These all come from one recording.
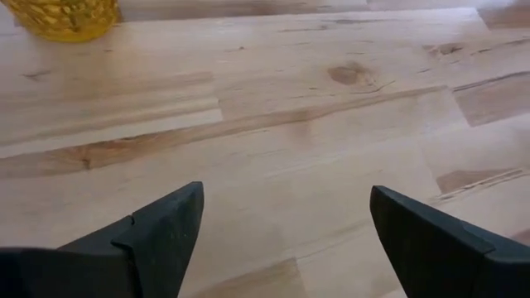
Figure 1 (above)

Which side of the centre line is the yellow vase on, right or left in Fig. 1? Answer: left
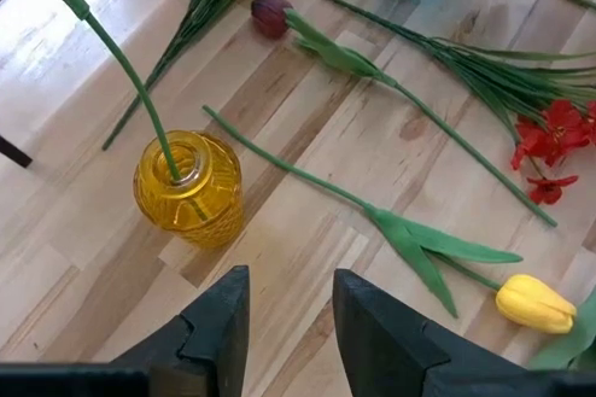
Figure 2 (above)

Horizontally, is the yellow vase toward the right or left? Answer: left
